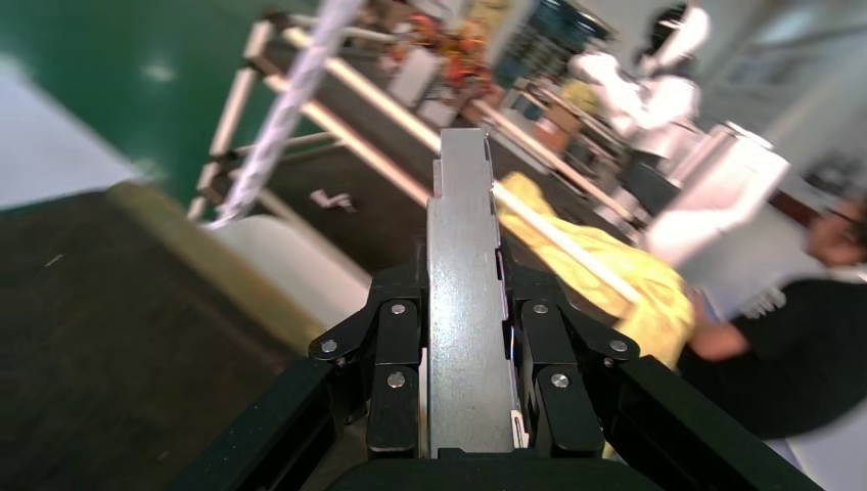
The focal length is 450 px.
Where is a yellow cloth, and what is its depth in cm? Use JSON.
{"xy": [657, 319], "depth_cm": 87.8}
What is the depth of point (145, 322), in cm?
32.3
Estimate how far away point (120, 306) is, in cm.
32.3
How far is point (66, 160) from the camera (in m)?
0.566
